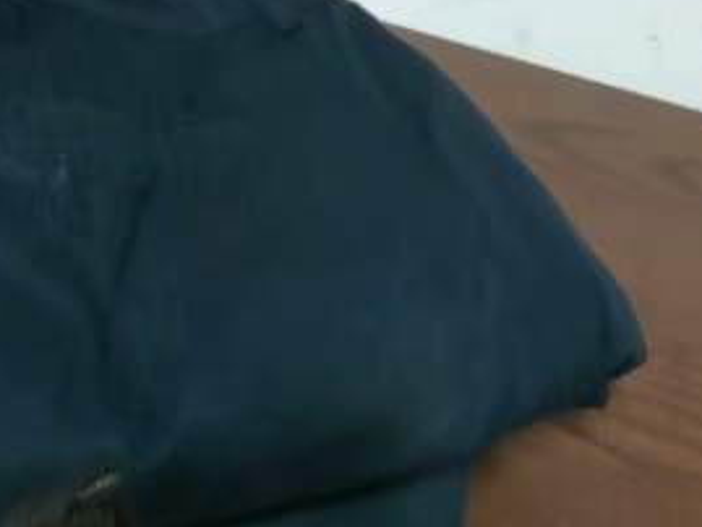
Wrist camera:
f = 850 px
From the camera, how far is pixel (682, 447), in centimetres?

32.4

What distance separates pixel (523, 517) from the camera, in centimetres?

29.5

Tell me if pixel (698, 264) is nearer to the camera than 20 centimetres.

no

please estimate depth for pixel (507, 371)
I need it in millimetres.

298

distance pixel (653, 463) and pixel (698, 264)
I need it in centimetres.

14.4

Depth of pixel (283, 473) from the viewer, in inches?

10.7

